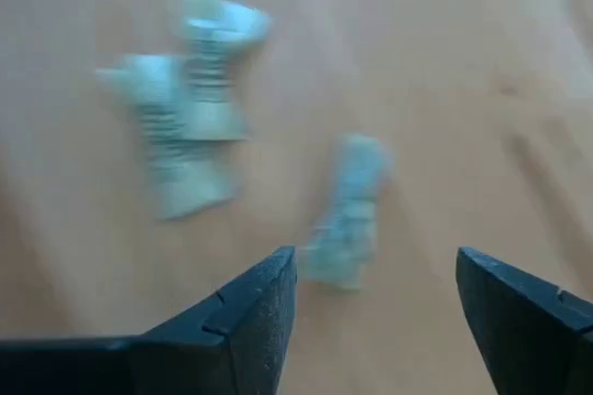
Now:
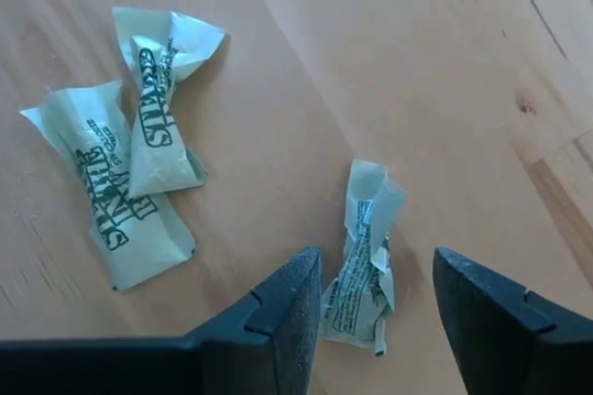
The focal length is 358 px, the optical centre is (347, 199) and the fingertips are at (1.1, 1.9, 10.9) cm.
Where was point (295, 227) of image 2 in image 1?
[315, 180]
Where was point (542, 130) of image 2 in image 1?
[522, 110]
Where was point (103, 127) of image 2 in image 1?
[166, 87]
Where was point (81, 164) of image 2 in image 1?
[146, 114]
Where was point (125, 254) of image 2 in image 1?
[176, 189]
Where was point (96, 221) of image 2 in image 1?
[154, 160]
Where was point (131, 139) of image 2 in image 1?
[188, 98]
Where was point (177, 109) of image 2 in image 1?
[228, 76]
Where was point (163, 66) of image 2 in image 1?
[216, 41]
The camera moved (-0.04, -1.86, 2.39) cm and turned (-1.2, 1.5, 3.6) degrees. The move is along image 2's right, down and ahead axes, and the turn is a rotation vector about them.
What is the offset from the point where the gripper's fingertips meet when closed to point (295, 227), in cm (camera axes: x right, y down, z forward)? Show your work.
In image 1: (315, 180)
Lens distortion: small
Without the rotation = (315, 180) rotated by (1.2, -1.5, -3.6) degrees = (304, 175)
Parallax in y = 175 - 227 = -52 px
Pixels from centre = 175 - 199 = -24 px
Depth = (focal length * move down - pixels from centre * move ahead) / parallax = (358 * (-1.86) - (-24) * 2.39) / (-52) = (-665.88 - (-57.36)) / (-52) = -608.52 / (-52) = 11.7 cm
Right of the camera = (x - centre x) * depth / focal length = (295 - 347) * 11.7 / 358 = -1.7 cm
Down from the camera = (y - centre y) * depth / focal length = (227 - 199) * 11.7 / 358 = 0.9 cm
From the fingertips = (right, down, depth) - fingertips = (-1.7, 0.9, 11.7) - (1.1, 1.9, 10.9) = (-2.8, -1.0, 0.8) cm
Between the fingers? maybe
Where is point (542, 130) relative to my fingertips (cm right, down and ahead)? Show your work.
In image 1: (522, 110)
Lens distortion: small
Without the rotation = (522, 110) rotated by (1.2, -1.5, -3.6) degrees = (505, 93)
Parallax in x = 505 - 542 = -37 px
Pixels from centre = 505 - 347 = 158 px
Depth = (focal length * move right - pixels from centre * move ahead) / parallax = (358 * (-0.04) - 158 * 2.39) / (-37) = (-14.32 - 377.62) / (-37) = -391.94 / (-37) = 10.6 cm
Right of the camera = (x - centre x) * depth / focal length = (542 - 347) * 10.6 / 358 = 5.8 cm
Down from the camera = (y - centre y) * depth / focal length = (130 - 199) * 10.6 / 358 = -2.0 cm
From the fingertips = (right, down, depth) - fingertips = (5.8, -2.0, 10.6) - (1.1, 1.9, 10.9) = (4.7, -3.9, -0.3) cm
Between the fingers? no
